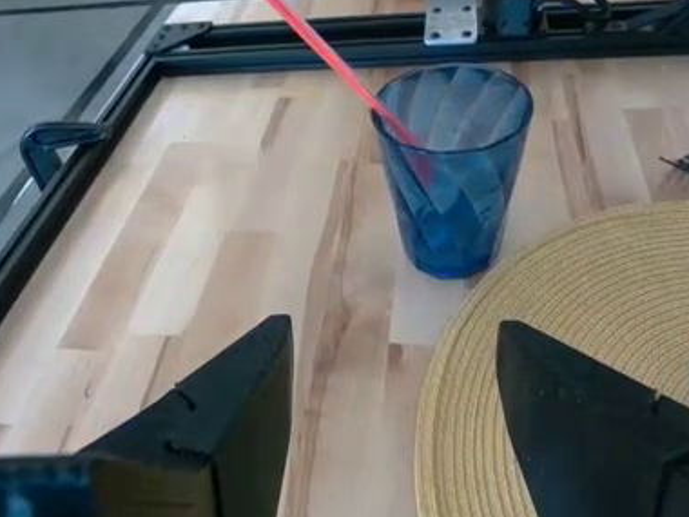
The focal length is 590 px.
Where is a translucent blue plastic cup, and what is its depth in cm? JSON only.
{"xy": [461, 106], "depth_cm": 35.6}
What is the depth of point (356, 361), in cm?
35.3
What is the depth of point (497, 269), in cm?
37.8
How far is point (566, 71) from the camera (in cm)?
53.5
